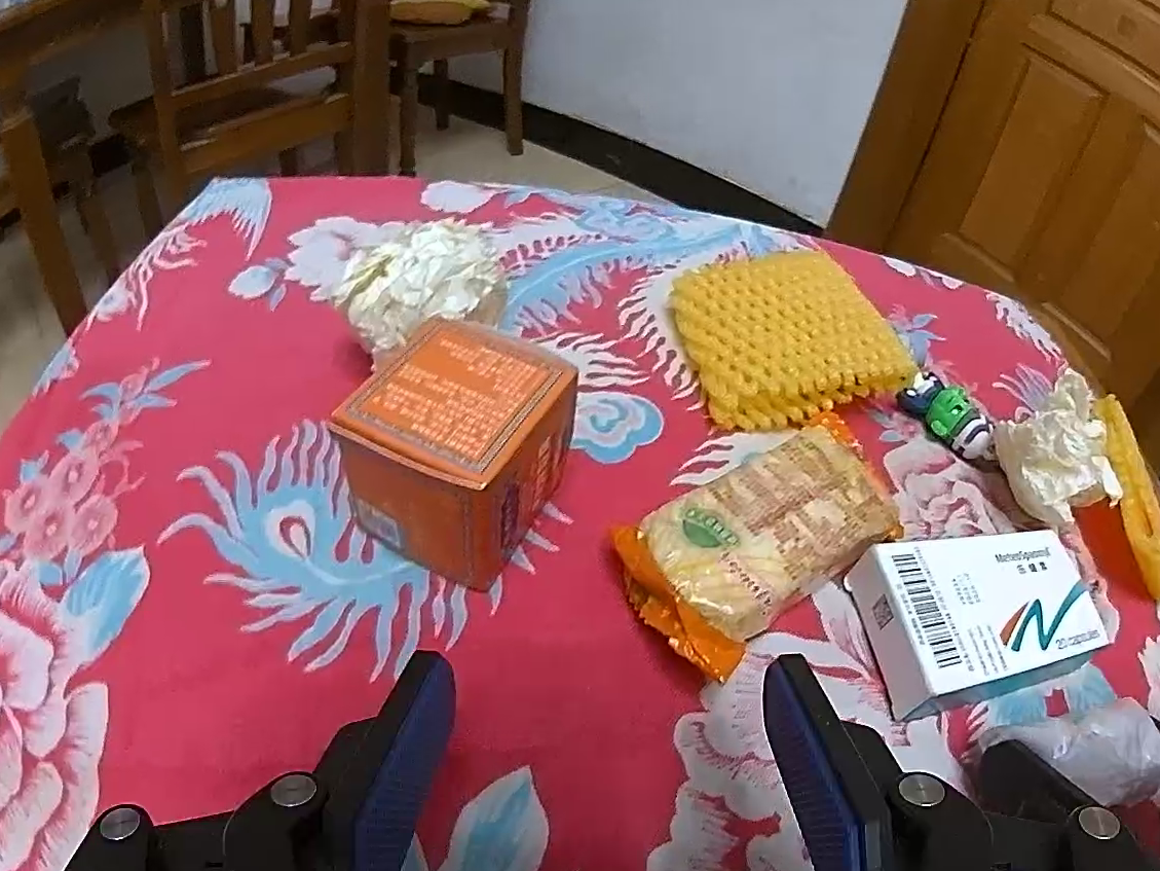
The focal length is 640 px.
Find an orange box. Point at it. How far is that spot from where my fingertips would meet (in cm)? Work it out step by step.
Where the fingertips would meet: pixel (614, 665), depth ≈ 13.1 cm
Orange box: pixel (454, 443), depth ≈ 13.8 cm
Ahead = object depth - fingertip depth = 13.8 - 13.1 = 0.7 cm
Right of the fingertips ≈ -3.6 cm
Down from the fingertips ≈ -4.7 cm
Total distance = √(ahead² + right² + down²) = √(0.7² + (-3.6)² + (-4.7)²) = 6.0 cm
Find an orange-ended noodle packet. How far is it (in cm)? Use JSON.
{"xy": [740, 545], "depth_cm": 16.2}
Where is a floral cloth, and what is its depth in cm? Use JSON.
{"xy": [157, 611], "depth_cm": 14.1}
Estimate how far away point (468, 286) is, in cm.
18.1
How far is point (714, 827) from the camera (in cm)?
13.6
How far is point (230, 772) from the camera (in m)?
0.12
